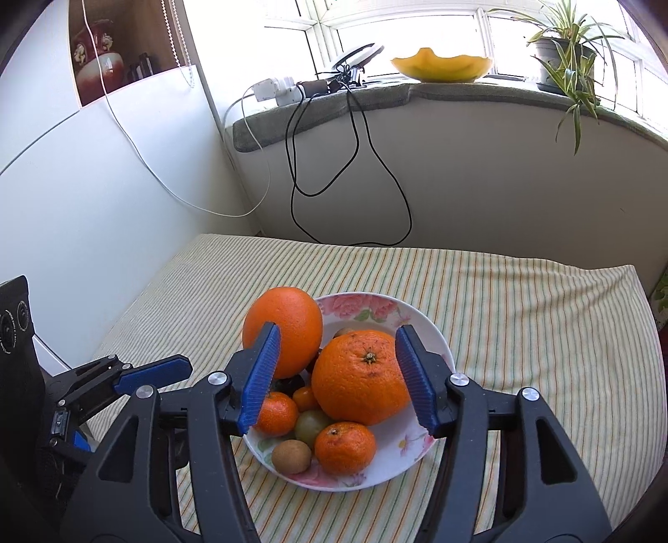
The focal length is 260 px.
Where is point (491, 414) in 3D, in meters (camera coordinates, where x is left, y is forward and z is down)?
(-0.050, 0.061, 0.047)

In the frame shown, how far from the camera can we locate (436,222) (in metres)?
0.475

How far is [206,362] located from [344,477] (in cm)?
20.3

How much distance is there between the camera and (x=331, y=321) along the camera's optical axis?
24.0 cm

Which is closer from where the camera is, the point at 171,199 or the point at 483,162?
the point at 483,162

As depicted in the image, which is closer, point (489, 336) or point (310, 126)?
point (489, 336)

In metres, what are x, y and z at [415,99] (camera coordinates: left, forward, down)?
(-0.129, 0.336, -0.266)

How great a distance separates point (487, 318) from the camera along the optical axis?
21.5cm

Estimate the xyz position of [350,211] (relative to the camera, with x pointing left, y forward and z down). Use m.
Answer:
(-0.033, 0.537, -0.116)

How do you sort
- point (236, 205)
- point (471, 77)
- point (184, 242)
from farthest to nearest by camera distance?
point (236, 205) > point (184, 242) > point (471, 77)

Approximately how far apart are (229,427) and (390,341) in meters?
0.129

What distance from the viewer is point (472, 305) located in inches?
9.09

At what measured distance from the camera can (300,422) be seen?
0.512ft

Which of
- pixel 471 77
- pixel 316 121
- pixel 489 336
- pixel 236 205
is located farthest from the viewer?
pixel 236 205

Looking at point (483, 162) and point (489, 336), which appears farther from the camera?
point (483, 162)

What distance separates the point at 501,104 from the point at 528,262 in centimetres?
25.1

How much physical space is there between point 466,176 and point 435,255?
198 millimetres

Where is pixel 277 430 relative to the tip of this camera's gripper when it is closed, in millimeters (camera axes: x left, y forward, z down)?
(41, 19, 78)

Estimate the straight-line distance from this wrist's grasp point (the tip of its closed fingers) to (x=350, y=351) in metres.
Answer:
0.040

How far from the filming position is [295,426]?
15.6 cm

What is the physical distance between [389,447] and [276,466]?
0.255ft

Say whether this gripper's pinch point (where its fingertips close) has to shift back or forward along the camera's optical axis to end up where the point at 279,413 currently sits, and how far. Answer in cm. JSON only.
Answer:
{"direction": "forward", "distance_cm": 2.3}

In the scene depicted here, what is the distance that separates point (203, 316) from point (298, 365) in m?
0.206

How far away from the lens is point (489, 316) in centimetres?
21.5

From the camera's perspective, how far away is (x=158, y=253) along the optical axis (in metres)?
0.446

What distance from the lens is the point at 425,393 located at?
0.074 metres

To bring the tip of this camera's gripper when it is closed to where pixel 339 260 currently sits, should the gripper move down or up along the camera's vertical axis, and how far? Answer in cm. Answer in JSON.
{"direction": "up", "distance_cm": 4.4}
